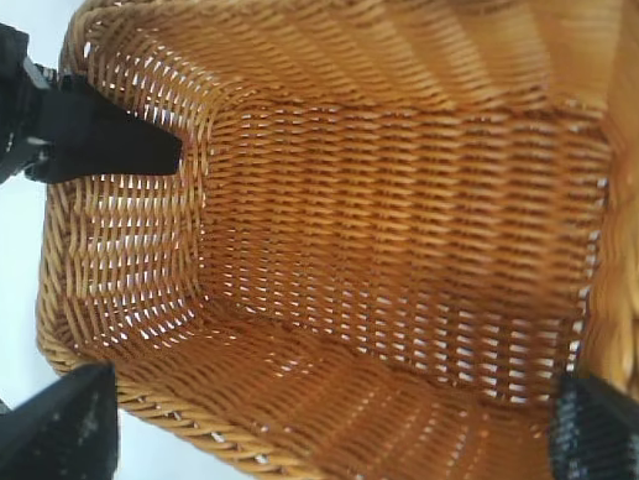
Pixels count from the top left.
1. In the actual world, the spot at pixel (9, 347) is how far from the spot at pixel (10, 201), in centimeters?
They're about 12.9 cm apart.
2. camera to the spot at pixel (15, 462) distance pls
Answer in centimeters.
Roughly 8.5 cm from the viewpoint.
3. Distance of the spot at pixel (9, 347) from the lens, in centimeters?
Roughly 56.2 cm.
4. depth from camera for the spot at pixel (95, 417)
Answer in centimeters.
11.0 cm from the camera.
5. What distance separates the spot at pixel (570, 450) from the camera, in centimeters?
I'd say 11.2 cm.
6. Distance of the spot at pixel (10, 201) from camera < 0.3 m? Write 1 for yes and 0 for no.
0
